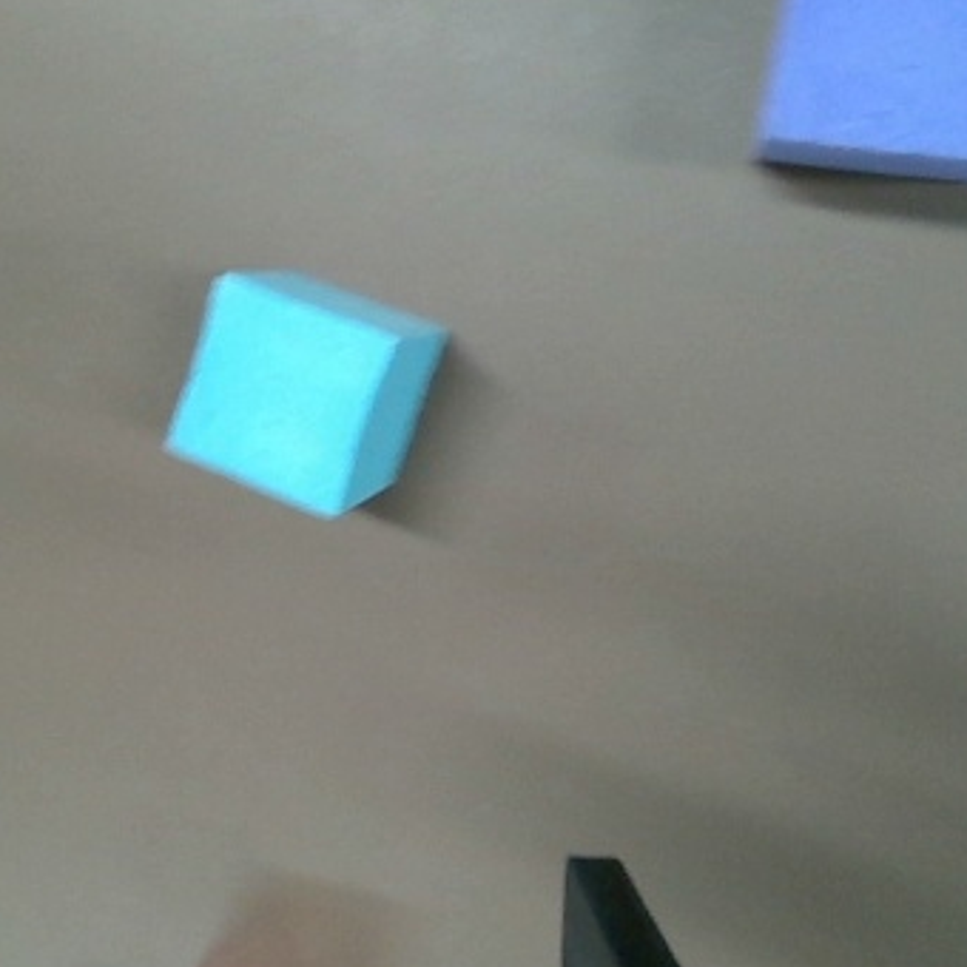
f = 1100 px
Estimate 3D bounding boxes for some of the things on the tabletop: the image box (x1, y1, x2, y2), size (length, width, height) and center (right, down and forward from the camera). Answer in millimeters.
- blue cube: [165, 273, 447, 518], [66, 65, 61], [-54, -33, 366] mm

